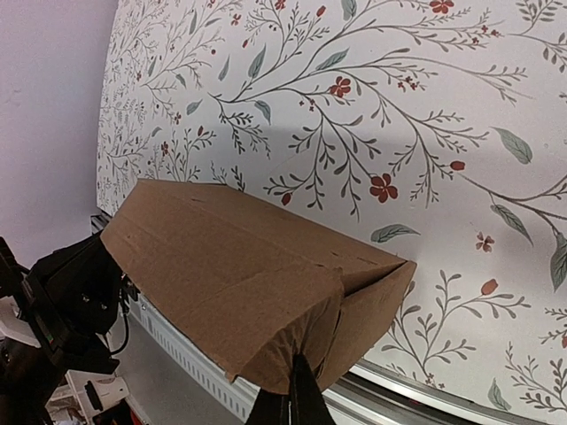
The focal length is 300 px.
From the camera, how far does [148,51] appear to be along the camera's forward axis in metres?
0.381

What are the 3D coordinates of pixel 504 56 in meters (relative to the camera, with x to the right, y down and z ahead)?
(0.120, -0.084, 0.119)

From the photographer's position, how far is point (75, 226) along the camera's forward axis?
23.41 inches

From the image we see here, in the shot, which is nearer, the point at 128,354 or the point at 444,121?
the point at 444,121

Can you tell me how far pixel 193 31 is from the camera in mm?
299

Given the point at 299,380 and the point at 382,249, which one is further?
the point at 382,249

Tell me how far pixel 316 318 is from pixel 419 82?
0.144 m

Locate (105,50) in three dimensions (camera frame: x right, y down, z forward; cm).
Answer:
(-42.5, -38.0, 56.3)

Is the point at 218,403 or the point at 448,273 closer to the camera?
the point at 448,273

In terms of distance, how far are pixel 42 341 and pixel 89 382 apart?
0.687 meters

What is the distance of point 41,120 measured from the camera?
1.602ft

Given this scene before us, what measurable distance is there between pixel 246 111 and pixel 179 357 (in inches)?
13.55

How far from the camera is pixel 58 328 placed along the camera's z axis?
0.471ft

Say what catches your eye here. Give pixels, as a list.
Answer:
- box [230,257]

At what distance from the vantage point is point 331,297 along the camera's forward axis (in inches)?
3.58

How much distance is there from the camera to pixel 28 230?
50.4cm

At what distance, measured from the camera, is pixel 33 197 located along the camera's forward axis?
0.502 m

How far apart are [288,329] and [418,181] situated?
0.123 m
